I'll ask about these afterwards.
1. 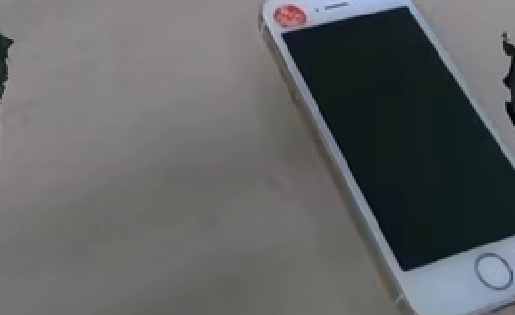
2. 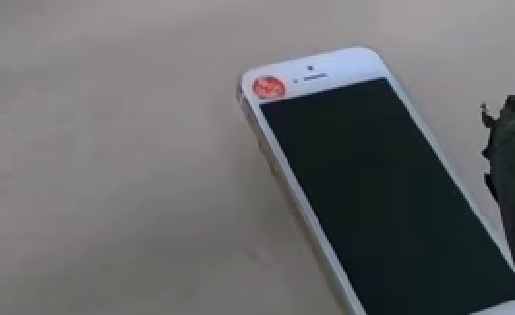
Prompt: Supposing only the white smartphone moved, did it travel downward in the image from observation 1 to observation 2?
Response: yes

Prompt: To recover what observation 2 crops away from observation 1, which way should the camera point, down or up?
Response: down

